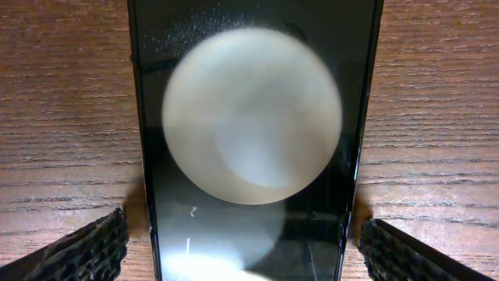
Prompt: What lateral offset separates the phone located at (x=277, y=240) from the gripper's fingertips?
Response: 0.012 metres right

